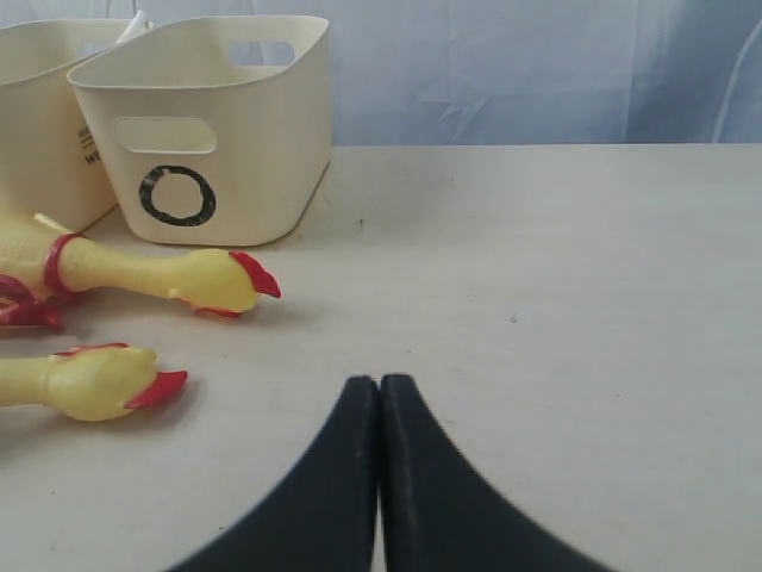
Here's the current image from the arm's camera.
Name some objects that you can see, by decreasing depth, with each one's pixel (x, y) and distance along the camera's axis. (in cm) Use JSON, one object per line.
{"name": "beige plastic bin", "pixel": [50, 163], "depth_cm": 49.4}
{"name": "beige plastic bin", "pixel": [197, 145], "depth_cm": 46.3}
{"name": "yellow rubber chicken", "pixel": [41, 260], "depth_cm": 41.3}
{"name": "yellow rubber chicken", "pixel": [113, 380], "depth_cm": 34.5}

